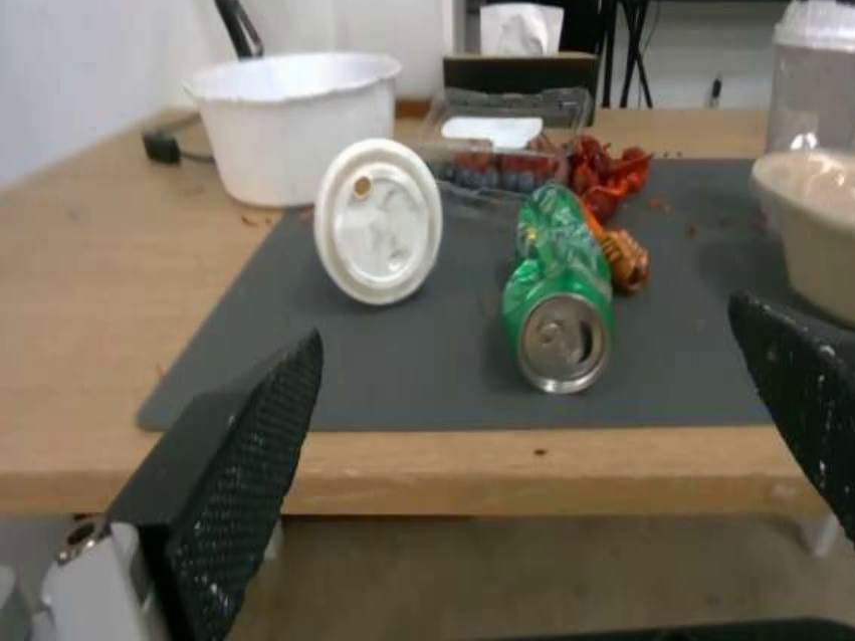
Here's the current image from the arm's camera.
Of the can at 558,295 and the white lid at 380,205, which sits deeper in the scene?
the white lid
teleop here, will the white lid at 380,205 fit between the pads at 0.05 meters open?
no
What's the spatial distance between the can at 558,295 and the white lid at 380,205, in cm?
14.2 centimeters
